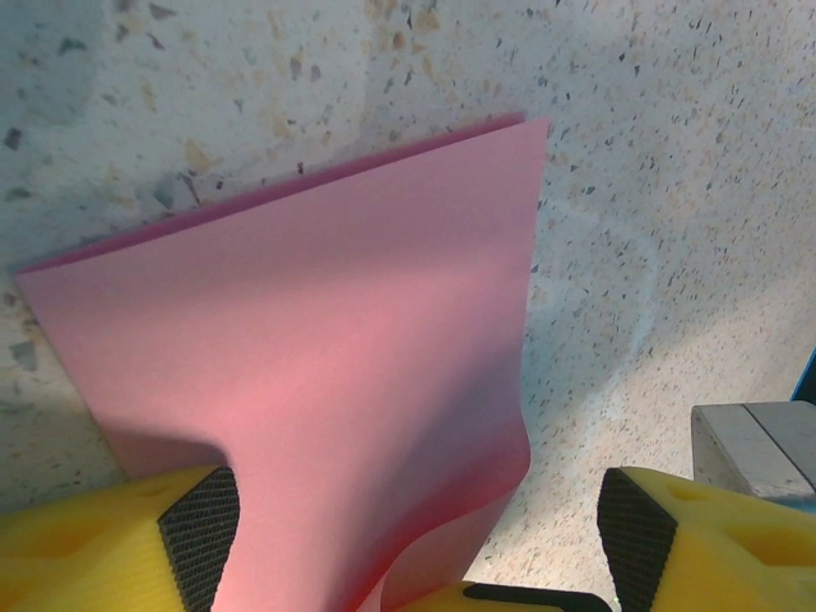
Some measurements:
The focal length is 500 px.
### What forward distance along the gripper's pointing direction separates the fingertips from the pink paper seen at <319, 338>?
about 0.013 m

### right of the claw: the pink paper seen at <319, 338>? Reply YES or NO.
NO

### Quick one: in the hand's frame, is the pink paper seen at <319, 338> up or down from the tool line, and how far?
0.025 m up

